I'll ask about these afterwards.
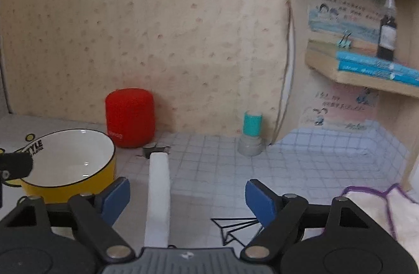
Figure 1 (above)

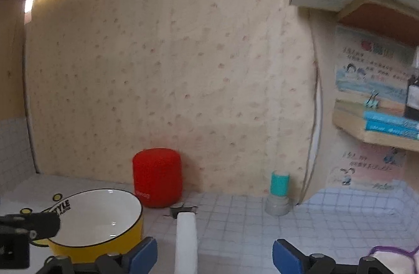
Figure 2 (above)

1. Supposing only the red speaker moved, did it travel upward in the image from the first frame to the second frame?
no
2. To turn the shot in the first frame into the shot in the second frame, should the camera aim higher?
yes
